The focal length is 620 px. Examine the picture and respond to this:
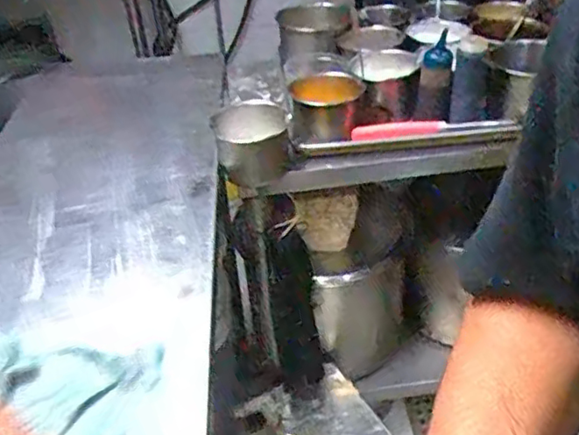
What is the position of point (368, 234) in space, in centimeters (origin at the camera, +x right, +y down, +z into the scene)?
(16.1, 3.5, 126.4)

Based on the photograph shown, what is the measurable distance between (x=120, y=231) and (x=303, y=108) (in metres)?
0.332

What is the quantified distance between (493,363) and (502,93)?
74.1cm

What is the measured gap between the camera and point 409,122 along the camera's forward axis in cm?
97.4

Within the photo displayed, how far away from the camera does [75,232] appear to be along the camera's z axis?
2.616 feet

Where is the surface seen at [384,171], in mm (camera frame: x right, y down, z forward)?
(152, -74, 991)

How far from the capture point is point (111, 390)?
0.590 metres

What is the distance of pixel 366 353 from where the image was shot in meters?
1.348

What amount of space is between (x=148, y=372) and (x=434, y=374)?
0.923 metres

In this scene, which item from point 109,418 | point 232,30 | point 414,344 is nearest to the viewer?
point 109,418

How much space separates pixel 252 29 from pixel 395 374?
125.6 cm

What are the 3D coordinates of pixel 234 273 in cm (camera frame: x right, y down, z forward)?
(-9.4, 9.5, 105.5)

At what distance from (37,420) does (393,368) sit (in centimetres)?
93.2

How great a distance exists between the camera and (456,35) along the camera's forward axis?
1.177 meters

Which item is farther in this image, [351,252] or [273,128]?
[351,252]

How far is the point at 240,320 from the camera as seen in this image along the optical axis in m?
1.129

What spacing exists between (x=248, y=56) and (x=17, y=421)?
68.25 inches

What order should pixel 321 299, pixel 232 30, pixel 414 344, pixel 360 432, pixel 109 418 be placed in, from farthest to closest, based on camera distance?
pixel 232 30, pixel 414 344, pixel 321 299, pixel 360 432, pixel 109 418

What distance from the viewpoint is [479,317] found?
14.82 inches

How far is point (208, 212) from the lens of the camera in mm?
843

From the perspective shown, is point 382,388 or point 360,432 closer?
point 360,432

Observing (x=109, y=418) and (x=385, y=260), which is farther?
(x=385, y=260)

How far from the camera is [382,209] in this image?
1260 millimetres
